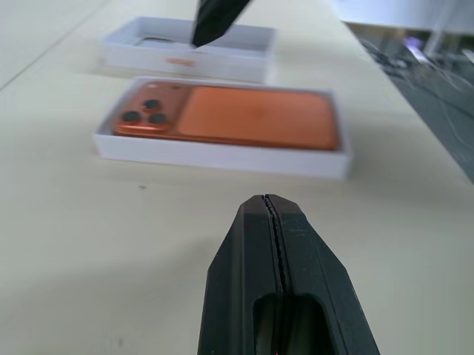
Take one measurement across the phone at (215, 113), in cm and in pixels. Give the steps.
Physical size ~ 15.9 cm
Edges: (121, 108), (335, 121)
Size in the image = sqrt((335 - 121)**2 + (121 - 108)**2) = 214 px
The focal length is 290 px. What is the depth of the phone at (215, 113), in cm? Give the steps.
Distance from the camera = focal length * physical size / size in the image = 290 * 15.9 / 214 = 21.5 cm
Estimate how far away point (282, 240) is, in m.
0.069
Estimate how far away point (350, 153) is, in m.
0.203
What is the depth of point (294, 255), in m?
0.065
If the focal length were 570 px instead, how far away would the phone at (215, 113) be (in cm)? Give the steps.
Distance from the camera = focal length * physical size / size in the image = 570 * 15.9 / 214 = 42.4 cm
